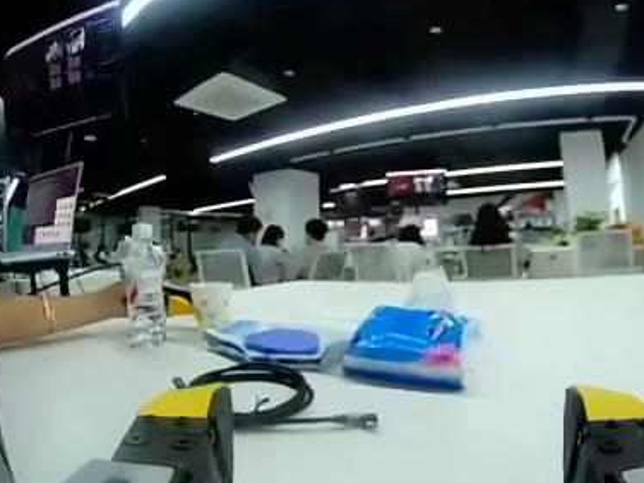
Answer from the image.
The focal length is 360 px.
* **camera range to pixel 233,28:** 2.695 metres
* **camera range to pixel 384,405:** 0.299 metres
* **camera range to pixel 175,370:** 0.400 metres
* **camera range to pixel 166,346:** 0.503 metres
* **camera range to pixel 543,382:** 0.287 metres
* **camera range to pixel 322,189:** 5.316 metres
